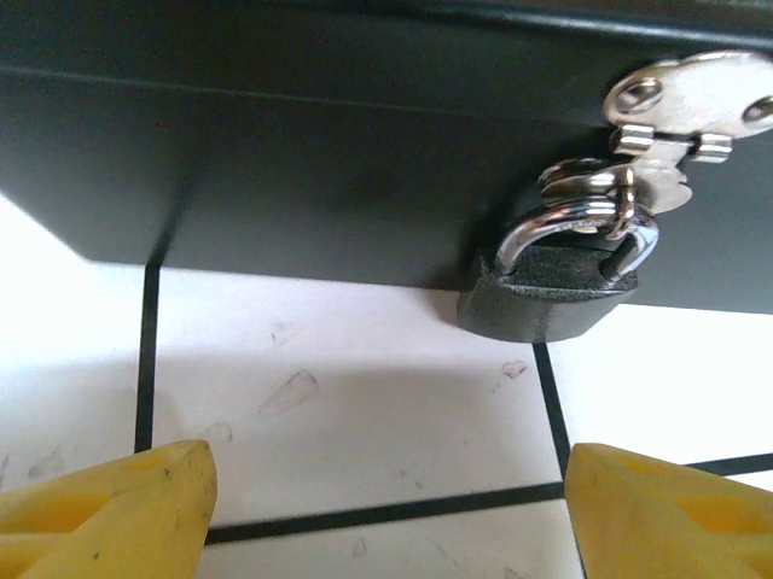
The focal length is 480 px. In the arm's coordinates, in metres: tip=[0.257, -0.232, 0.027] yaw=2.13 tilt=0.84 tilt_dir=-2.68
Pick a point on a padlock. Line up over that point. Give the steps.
Padlock: at (550, 291)
Spot straight below the gripper: (381, 468)
Error right in the picture ≈ 0.031 m
Error up in the picture ≈ 0.033 m
Picture right, in the arm's axes = (cos(yaw), sin(yaw)) = (cos(2.13), sin(2.13)) = (-0.531, 0.848)
Picture up, in the arm's axes = (-sin(yaw), cos(yaw)) = (-0.848, -0.531)
Move = error right · picture right + error up · picture up = 0.031 · (-0.531, 0.848) + 0.033 · (-0.848, -0.531) = (-0.044, 0.009) m
Target = tip + move = (0.257, -0.232) + (-0.044, 0.009) = (0.213, -0.223) m
Length of the move = √((-0.044)² + 0.009²) = 0.045 m
Lined up already (within 0.02 m)? 0.045 ≥ 0.02, so no
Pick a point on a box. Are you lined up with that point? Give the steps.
Box: at (303, 145)
Spot straight below the gripper: (381, 468)
Error right in the picture ≈ -0.017 m
Error up in the picture ≈ 0.044 m
Picture right, in the arm's axes = (cos(yaw), sin(yaw)) = (cos(2.13), sin(2.13)) = (-0.531, 0.848)
Picture up, in the arm's axes = (-sin(yaw), cos(yaw)) = (-0.848, -0.531)
Move = error right · picture right + error up · picture up = -0.017 · (-0.531, 0.848) + 0.044 · (-0.848, -0.531) = (-0.028, -0.038) m
Target = tip + move = (0.257, -0.232) + (-0.028, -0.038) = (0.229, -0.270) m
Length of the move = √((-0.028)² + (-0.038)²) = 0.047 m
Lined up (within 0.02 m)? 0.047 ≥ 0.02, so no
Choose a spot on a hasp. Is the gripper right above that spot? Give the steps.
Hasp: at (689, 101)
Spot straight below the gripper: (381, 468)
Error right in the picture ≈ 0.029 m
Error up in the picture ≈ 0.039 m
Picture right, in the arm's axes = (cos(yaw), sin(yaw)) = (cos(2.13), sin(2.13)) = (-0.531, 0.848)
Picture up, in the arm's axes = (-sin(yaw), cos(yaw)) = (-0.848, -0.531)
Move = error right · picture right + error up · picture up = 0.029 · (-0.531, 0.848) + 0.039 · (-0.848, -0.531) = (-0.048, 0.004) m
Target = tip + move = (0.257, -0.232) + (-0.048, 0.004) = (0.209, -0.228) m
Length of the move = √((-0.048)² + 0.004²) = 0.048 m
Lined up (within 0.02 m)? 0.048 ≥ 0.02, so no
